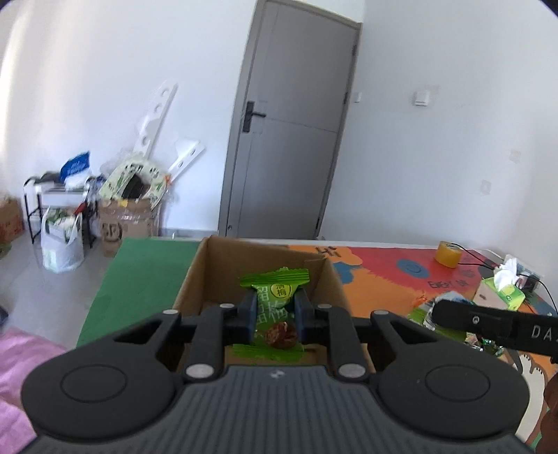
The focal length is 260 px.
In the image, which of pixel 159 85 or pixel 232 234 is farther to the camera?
pixel 232 234

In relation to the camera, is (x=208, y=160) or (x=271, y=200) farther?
(x=271, y=200)

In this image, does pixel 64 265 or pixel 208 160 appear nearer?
pixel 64 265

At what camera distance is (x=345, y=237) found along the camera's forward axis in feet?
6.146

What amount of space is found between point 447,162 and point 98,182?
1.953m

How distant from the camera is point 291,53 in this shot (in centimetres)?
159.5

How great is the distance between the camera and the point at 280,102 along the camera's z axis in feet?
5.721

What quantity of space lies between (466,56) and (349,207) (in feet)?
4.327

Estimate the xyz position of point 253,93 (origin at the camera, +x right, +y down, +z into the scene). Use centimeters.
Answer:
(-16.8, -99.8, 165.9)

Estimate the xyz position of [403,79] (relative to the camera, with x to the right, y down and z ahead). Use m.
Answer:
(0.774, -0.940, 1.246)

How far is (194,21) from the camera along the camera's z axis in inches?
51.07

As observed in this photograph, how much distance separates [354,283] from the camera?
468mm

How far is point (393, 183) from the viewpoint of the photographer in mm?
1402

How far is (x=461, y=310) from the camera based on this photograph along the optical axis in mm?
119

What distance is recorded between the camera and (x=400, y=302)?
0.430 metres

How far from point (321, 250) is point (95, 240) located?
1.816m

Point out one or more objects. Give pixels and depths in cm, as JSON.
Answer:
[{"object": "green candy wrapper", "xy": [276, 297], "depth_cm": 13.4}]

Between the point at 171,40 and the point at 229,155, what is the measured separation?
0.986 metres
